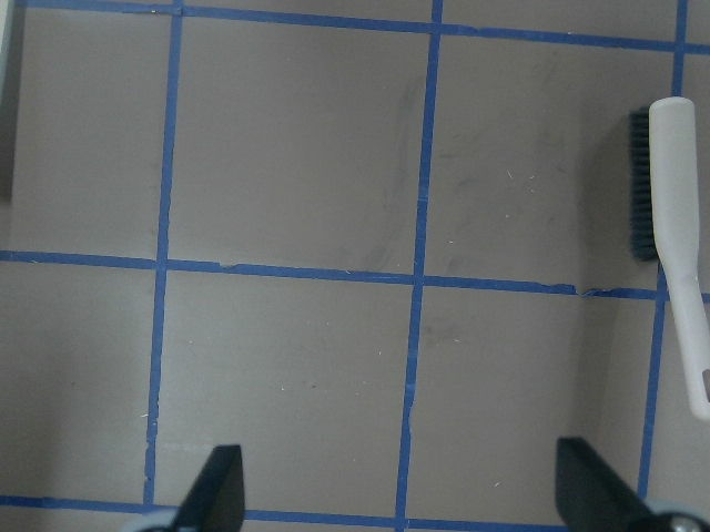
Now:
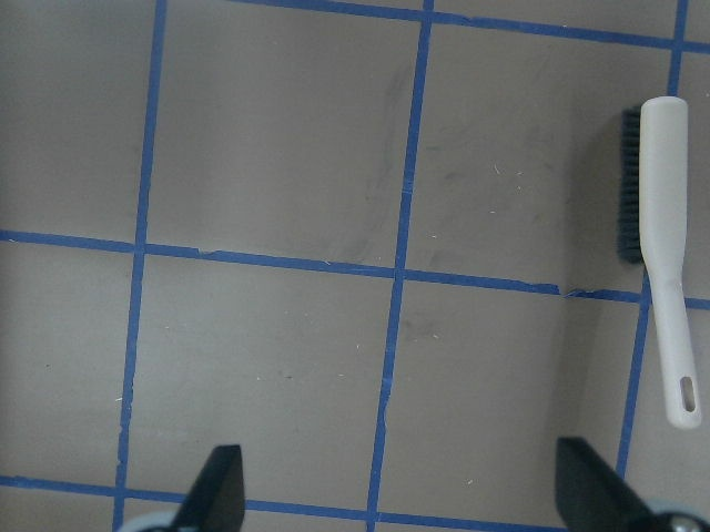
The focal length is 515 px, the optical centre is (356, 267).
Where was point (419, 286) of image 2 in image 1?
[439, 291]
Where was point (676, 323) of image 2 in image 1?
[694, 317]
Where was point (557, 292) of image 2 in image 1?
[574, 292]
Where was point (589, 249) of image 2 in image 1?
[604, 249]
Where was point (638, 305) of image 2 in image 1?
[654, 302]
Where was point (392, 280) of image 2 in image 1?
[411, 287]
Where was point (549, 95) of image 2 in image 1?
[558, 100]
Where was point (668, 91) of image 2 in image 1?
[672, 92]
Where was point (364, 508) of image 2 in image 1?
[392, 515]
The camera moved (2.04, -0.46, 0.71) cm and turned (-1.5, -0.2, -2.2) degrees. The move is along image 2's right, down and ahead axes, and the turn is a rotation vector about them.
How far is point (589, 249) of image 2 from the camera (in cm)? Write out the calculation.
In image 1: (604, 249)
Lens distortion: small
With the camera's turn undone = (604, 249) rotated by (1.5, 0.2, 2.2) degrees = (607, 245)
Parallax in x = 607 - 589 = 18 px
Pixels from centre = 607 - 356 = 251 px
Depth = (focal length · move right - pixels from centre · move ahead) / parallax = (515 · 2.04 - 251 · 0.71) / 18 = (1050.6 - 178.21) / 18 = 872.39 / 18 = 48.5 cm
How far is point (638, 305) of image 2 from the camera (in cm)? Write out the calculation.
In image 1: (654, 302)
Lens distortion: small
With the camera's turn undone = (654, 302) rotated by (1.5, 0.2, 2.2) degrees = (655, 300)
Parallax in x = 655 - 638 = 17 px
Pixels from centre = 655 - 356 = 299 px
Depth = (focal length · move right - pixels from centre · move ahead) / parallax = (515 · 2.04 - 299 · 0.71) / 17 = (1050.6 - 212.29) / 17 = 838.31 / 17 = 49.3 cm
